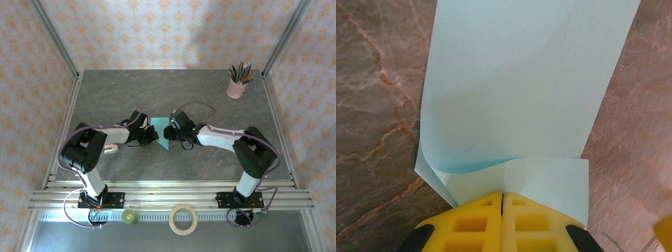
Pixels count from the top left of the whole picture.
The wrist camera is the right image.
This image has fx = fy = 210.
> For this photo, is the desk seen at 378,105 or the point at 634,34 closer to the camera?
The desk seen at 378,105
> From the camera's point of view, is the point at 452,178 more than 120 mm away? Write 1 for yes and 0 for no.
0
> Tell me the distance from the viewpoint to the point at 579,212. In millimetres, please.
148 mm
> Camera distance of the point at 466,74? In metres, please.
0.064 m
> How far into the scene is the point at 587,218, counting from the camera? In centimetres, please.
16.0 cm
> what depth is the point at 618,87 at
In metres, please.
0.133 m
